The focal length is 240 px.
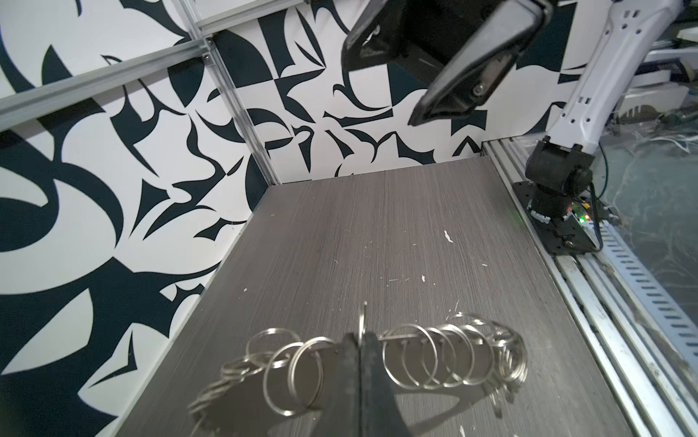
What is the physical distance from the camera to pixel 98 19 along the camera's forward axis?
44.7cm

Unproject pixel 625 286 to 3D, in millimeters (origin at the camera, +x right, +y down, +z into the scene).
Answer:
(406, 110, 370)

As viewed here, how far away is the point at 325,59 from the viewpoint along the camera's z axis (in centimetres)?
66.1

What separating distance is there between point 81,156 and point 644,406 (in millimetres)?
858

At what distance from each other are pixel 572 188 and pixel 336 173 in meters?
0.646

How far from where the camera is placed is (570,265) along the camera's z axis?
0.414 meters

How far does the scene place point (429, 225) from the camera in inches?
21.82

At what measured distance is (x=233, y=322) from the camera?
0.489 metres

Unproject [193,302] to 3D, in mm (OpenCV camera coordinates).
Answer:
(-388, 205, 573)

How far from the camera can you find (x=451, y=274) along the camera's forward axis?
0.455 m

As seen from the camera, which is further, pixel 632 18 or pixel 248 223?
pixel 248 223

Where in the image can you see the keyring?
(415, 359)

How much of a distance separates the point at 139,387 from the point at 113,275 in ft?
0.660

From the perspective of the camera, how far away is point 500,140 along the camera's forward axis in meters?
0.735

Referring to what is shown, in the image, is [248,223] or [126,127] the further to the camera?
[248,223]

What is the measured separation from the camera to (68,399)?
0.371m

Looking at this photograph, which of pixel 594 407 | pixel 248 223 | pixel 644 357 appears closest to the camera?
pixel 594 407

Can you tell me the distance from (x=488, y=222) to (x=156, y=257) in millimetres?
705
